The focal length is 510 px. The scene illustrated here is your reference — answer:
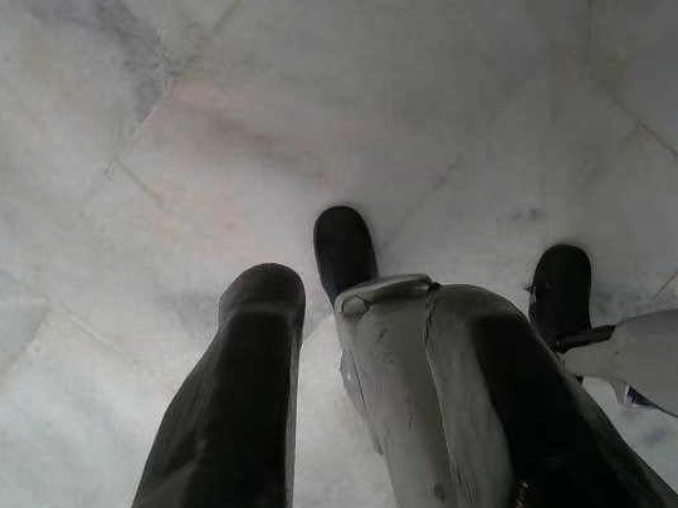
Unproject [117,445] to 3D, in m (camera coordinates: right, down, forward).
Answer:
(-0.291, 0.252, 0.660)

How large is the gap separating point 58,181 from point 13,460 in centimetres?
37.3

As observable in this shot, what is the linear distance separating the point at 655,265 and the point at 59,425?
2.656 ft

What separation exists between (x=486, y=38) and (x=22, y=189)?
23.70 inches

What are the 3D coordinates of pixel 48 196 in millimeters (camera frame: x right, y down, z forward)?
(-360, -71, 612)

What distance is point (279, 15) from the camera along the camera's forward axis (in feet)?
1.965

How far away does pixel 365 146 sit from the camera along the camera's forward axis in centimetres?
62.8

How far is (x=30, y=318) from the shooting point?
631 mm

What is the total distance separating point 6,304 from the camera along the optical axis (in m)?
0.626

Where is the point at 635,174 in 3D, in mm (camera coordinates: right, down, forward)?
(381, -103, 660)

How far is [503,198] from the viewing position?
65.0 centimetres

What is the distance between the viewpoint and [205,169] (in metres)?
0.619

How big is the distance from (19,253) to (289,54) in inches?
16.47

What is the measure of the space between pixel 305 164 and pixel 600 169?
377mm

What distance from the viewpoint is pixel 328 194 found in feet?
2.078

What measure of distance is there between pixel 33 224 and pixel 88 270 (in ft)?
0.292

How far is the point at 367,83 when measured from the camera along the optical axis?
24.30 inches

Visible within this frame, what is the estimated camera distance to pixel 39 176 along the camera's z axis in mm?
609

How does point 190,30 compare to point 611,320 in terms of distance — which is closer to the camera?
point 190,30
